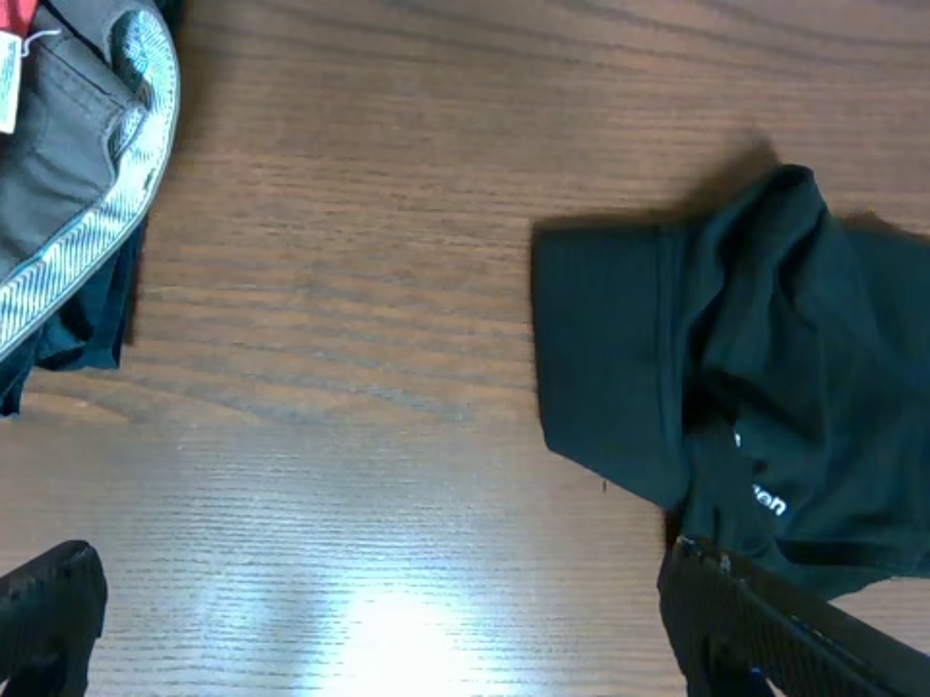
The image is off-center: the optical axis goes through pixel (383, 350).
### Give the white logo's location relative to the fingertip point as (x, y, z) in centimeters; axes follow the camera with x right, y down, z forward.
[19.5, 4.3, 21.7]

